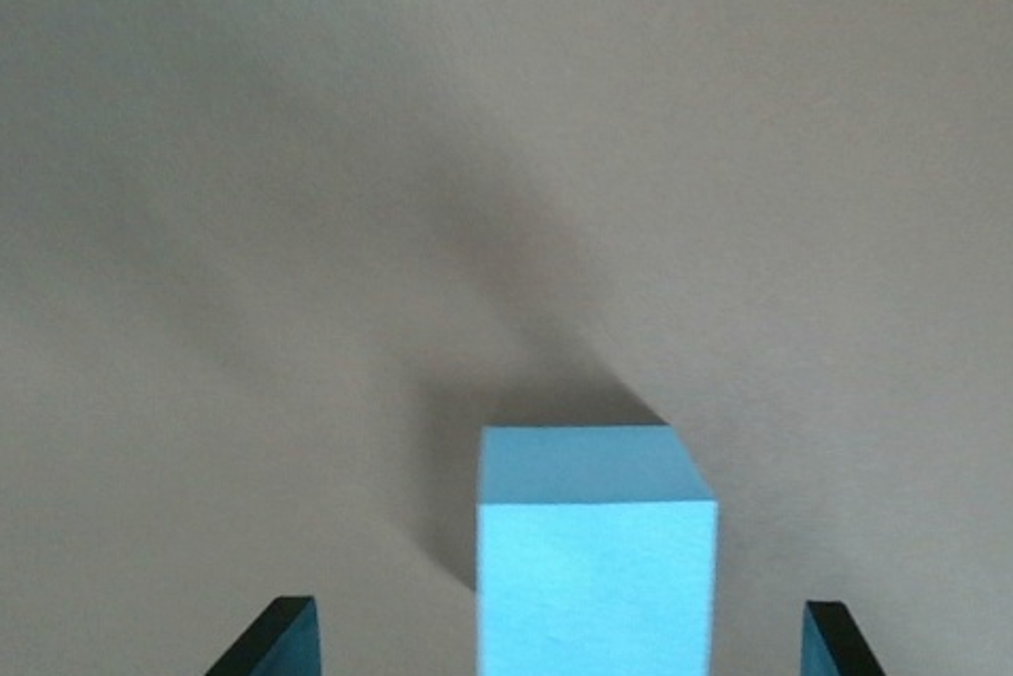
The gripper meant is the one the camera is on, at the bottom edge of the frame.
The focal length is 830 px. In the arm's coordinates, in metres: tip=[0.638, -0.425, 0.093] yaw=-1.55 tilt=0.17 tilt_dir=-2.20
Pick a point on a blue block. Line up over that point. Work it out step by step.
Blue block: at (595, 566)
Spot straight below the gripper: (548, 561)
Offset right in the image ≈ 0.011 m
Offset up in the image ≈ -0.003 m
Image right, in the arm's axes = (cos(yaw), sin(yaw)) = (cos(-1.55), sin(-1.55)) = (0.021, -1.000)
Image up, in the arm's axes = (-sin(yaw), cos(yaw)) = (1.000, 0.021)
Move = offset right * image right + offset up * image up = 0.011 * (0.021, -1.000) + (-0.003) * (1.000, 0.021) = (-0.003, -0.011) m
Goal = tip + move = (0.638, -0.425) + (-0.003, -0.011) = (0.635, -0.436) m
Distance to move = sqrt((-0.003)^2 + (-0.011)^2) = 0.011 m
Already lined up (within 0.02 m)? 0.011 < 0.02, so yes
